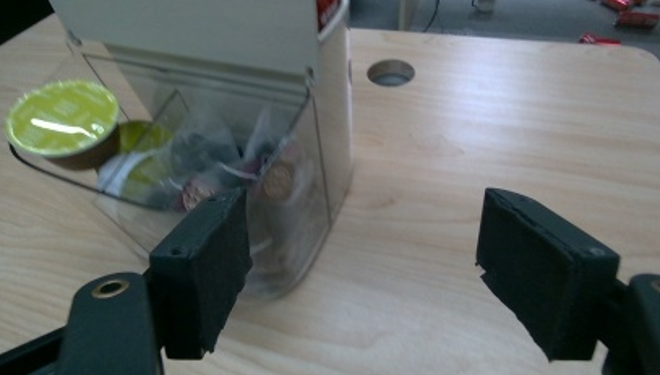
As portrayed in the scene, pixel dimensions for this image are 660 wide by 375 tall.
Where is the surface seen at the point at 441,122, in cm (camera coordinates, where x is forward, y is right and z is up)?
(31.4, 10.0, 5.8)

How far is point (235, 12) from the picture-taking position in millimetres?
154

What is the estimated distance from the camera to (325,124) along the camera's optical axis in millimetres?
195

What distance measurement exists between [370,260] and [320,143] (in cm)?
9.1

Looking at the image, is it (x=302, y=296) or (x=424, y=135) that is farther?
(x=424, y=135)

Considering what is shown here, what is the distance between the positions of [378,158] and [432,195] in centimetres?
5.6

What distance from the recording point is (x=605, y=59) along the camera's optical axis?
0.346m

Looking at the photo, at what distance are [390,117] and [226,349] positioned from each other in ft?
0.753

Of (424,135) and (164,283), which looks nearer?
(164,283)

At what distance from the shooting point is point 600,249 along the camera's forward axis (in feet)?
0.212

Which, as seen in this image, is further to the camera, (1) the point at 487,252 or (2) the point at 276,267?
(2) the point at 276,267

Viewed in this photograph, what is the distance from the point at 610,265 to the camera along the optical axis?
62 mm

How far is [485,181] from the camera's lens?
269 millimetres

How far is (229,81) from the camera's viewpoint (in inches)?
7.28

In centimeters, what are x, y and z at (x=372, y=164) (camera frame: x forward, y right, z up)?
(29.1, 3.5, 1.9)

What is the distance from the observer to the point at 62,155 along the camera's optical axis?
0.181m

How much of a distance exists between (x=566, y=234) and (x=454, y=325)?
157mm
